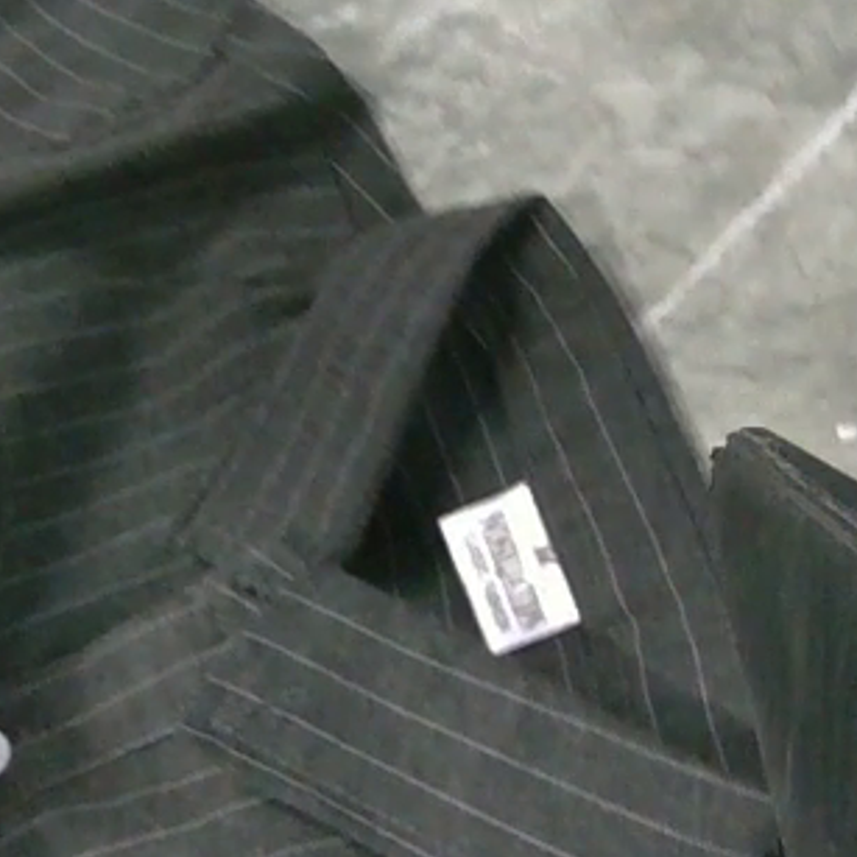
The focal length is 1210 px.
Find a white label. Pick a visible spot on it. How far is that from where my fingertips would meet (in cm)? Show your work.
Where the fingertips would meet: pixel (360, 451), depth ≈ 14.9 cm
White label: pixel (509, 565), depth ≈ 26.8 cm
Forward = object depth - fingertip depth = 26.8 - 14.9 = 11.9 cm
Right of the fingertips ≈ 2.8 cm
Down from the fingertips ≈ 4.0 cm
Distance = sqrt(forward^2 + right^2 + down^2) = sqrt(11.9^2 + 2.8^2 + 4.0^2) = 12.9 cm
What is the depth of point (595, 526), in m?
0.263
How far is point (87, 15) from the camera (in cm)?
37.8
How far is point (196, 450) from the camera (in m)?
0.316
